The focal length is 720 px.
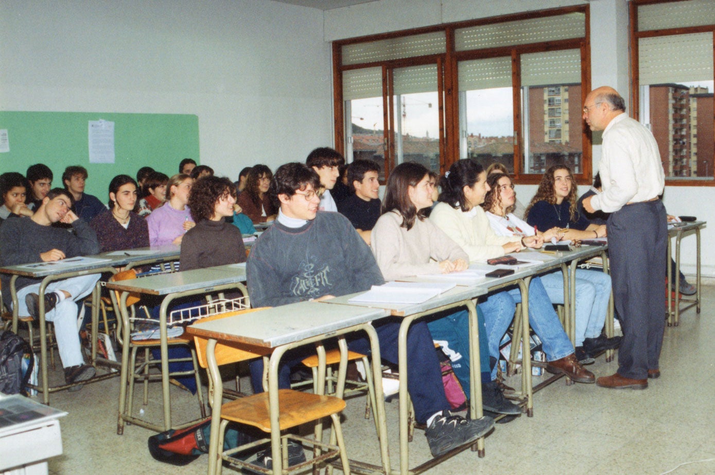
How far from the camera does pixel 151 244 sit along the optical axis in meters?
5.16

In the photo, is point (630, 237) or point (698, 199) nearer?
point (630, 237)

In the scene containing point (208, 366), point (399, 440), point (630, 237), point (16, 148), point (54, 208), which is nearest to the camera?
point (208, 366)

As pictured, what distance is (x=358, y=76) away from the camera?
355 inches

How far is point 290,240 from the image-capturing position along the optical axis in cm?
301

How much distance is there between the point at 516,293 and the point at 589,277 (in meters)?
0.77

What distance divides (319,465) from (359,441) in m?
0.42

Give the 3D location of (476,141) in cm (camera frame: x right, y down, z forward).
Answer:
(134, -108, 811)

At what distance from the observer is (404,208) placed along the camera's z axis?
3.40m

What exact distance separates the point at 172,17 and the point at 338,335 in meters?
5.70

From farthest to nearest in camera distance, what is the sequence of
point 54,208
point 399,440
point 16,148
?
point 16,148
point 54,208
point 399,440

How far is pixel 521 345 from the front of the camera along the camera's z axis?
4035 millimetres

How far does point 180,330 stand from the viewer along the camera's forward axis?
3553 millimetres

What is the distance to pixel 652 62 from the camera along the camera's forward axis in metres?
6.91

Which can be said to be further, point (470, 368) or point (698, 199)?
point (698, 199)

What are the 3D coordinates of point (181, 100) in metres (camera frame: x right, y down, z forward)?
(-1.83, -1.42, 7.49)

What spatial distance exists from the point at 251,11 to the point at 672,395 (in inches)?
249

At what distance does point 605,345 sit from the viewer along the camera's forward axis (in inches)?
166

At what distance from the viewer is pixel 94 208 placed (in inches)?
253

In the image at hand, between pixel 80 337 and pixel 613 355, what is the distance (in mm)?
3511

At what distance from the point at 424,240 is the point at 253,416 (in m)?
1.50

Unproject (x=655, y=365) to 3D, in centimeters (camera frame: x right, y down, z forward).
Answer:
(161, 69, 391)

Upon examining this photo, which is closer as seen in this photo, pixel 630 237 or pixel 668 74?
pixel 630 237
